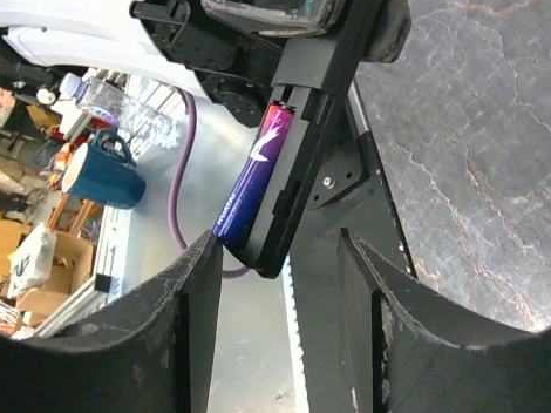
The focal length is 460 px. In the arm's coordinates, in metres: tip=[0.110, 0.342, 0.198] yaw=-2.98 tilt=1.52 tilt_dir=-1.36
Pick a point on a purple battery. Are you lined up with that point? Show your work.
Purple battery: at (243, 204)
Where the gripper would land, going straight down: (279, 237)
Error right in the picture ≈ 0.005 m (as if seen from straight overhead; perspective puts the point's pixel left of the landing spot)
Error up in the picture ≈ 0.001 m
Picture right, in the arm's axes = (cos(yaw), sin(yaw)) = (cos(-2.98), sin(-2.98)) = (-0.987, -0.161)
Picture up, in the arm's axes = (-sin(yaw), cos(yaw)) = (0.161, -0.987)
Move = error right * picture right + error up * picture up = 0.005 * (-0.987, -0.161) + 0.001 * (0.161, -0.987) = (-0.005, -0.002) m
Target = tip + move = (0.110, 0.342) + (-0.005, -0.002) = (0.105, 0.340) m
Distance to move = sqrt((-0.005)^2 + (-0.002)^2) = 0.005 m
Lined up (within 0.02 m)? 0.005 < 0.02, so yes
